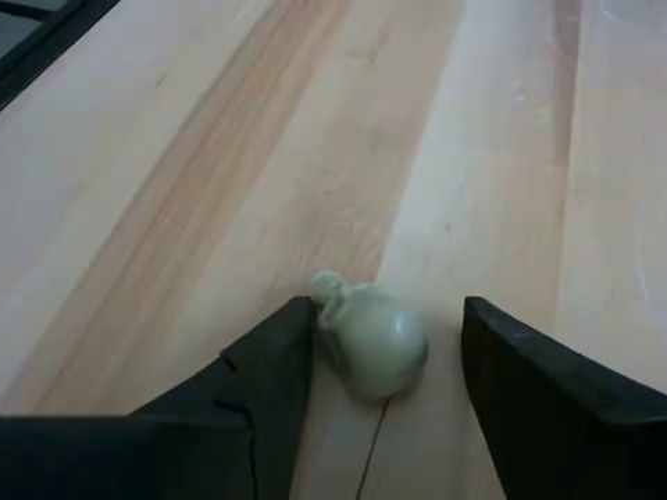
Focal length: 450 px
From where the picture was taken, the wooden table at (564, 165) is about 13.8 cm away.
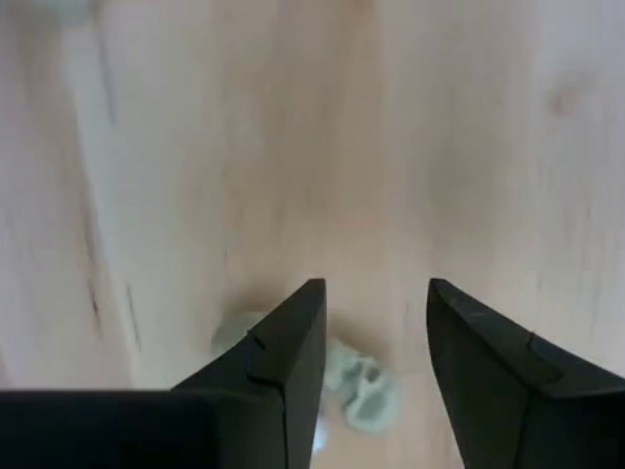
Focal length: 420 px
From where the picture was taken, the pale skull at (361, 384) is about 15.0 cm away.
